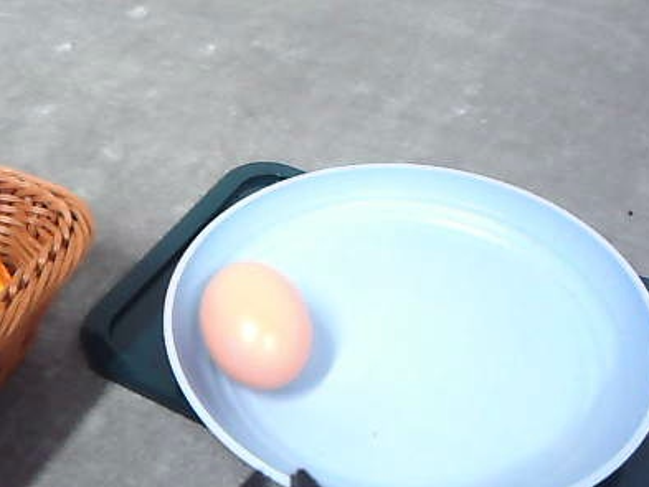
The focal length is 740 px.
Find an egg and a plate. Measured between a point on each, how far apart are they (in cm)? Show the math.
Egg: at (256, 327), depth ~ 28.1 cm
Plate: at (484, 377), depth ~ 30.7 cm
Offset in the image plane ~ 9.5 cm
Depth offset = 30.7 - 28.1 = 2.6 cm
Total distance = sqrt(offset in the image plane**2 + depth offset**2) = sqrt(9.5**2 + 2.6**2) = 9.8 cm
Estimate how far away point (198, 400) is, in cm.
27.0
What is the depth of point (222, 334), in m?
0.28
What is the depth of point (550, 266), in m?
0.34
